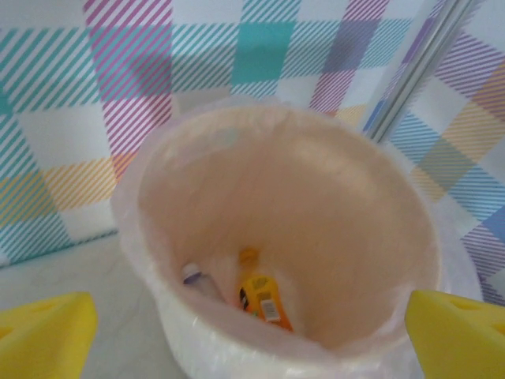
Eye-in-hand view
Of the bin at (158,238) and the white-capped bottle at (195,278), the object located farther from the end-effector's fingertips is the white-capped bottle.
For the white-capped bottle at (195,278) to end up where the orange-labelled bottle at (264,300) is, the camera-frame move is 0.10 m right, 0.02 m down and 0.05 m back.
